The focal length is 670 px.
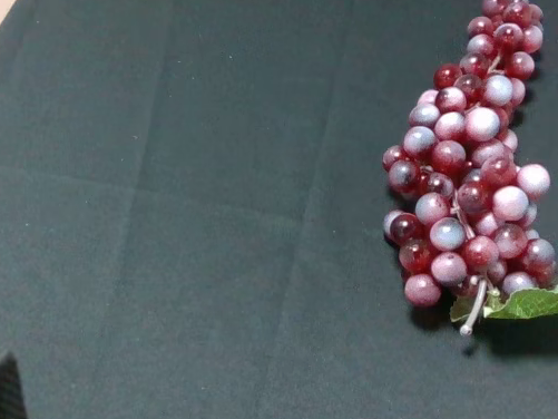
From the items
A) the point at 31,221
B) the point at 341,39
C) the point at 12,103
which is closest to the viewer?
the point at 31,221

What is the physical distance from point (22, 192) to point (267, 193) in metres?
0.142

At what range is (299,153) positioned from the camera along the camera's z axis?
42.5cm

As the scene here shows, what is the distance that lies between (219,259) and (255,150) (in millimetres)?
79

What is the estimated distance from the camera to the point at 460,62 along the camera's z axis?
1.431ft

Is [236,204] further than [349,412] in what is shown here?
Yes

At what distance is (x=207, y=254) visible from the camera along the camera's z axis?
38.2cm

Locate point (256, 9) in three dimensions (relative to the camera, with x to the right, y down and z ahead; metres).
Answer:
(-0.016, -0.143, 0.489)

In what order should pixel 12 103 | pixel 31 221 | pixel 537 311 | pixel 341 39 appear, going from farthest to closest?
pixel 341 39, pixel 12 103, pixel 31 221, pixel 537 311

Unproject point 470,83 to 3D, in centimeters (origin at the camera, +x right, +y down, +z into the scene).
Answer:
(11.5, -7.6, 41.1)

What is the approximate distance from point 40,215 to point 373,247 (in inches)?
7.55

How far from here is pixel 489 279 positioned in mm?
356

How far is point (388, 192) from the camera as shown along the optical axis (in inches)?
16.35

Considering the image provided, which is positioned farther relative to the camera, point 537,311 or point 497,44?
point 497,44

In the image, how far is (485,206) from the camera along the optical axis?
360mm

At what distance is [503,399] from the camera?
0.352 m

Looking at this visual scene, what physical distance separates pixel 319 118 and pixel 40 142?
17.4 cm

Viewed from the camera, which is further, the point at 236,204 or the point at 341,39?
the point at 341,39

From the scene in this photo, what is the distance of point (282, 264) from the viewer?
0.382 m

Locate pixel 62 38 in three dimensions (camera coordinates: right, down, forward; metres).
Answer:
(-0.144, -0.114, 0.458)

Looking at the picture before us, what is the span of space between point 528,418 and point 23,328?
0.264 m

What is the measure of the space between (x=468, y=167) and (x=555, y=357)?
113 mm

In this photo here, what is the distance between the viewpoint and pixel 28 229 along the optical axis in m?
0.381
